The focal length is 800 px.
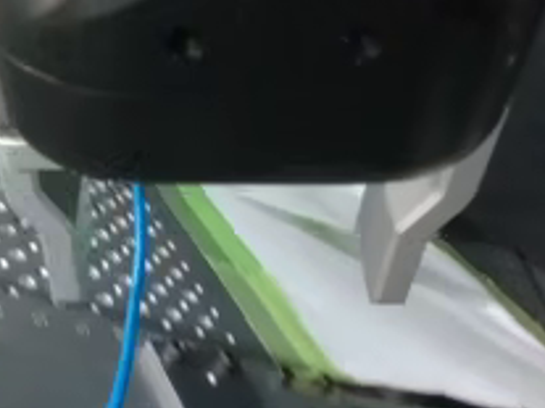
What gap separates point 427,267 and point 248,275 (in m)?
0.324

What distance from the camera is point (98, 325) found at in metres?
0.335

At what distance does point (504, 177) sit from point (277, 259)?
0.455m

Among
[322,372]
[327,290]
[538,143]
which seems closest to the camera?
[322,372]

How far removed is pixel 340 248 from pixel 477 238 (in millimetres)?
340

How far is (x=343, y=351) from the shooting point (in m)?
0.465

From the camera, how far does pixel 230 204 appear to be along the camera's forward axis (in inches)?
22.82

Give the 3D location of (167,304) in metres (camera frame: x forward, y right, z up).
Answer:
(0.388, -0.051, -0.049)

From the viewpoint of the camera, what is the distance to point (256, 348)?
1.322ft

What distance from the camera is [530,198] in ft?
2.916

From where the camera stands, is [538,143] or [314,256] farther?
[538,143]

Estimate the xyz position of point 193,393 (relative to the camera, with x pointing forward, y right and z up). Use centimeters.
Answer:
(32.4, -3.2, -7.8)

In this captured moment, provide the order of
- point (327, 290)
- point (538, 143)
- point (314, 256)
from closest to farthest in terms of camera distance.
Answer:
1. point (327, 290)
2. point (314, 256)
3. point (538, 143)

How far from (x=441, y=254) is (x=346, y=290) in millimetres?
313

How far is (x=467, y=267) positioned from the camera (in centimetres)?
86.5

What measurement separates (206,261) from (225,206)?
109 millimetres

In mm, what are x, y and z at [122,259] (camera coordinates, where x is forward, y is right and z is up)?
(402, -76, -28)

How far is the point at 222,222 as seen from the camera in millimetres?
534

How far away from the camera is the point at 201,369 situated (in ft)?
1.133

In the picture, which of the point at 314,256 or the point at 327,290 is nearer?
the point at 327,290

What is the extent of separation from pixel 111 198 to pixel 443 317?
30.5cm

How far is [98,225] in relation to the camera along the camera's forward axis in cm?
42.1
